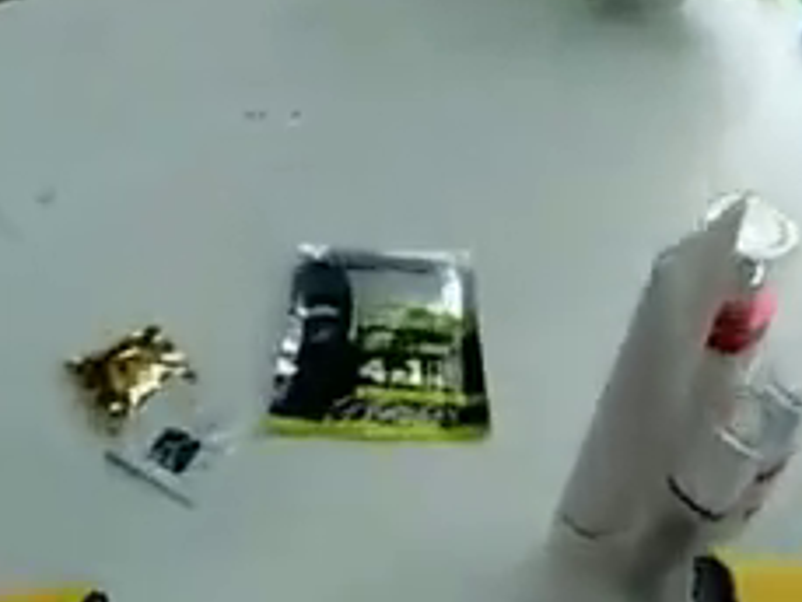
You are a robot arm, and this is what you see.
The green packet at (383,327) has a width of 5 in.
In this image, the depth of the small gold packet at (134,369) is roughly 16 in.
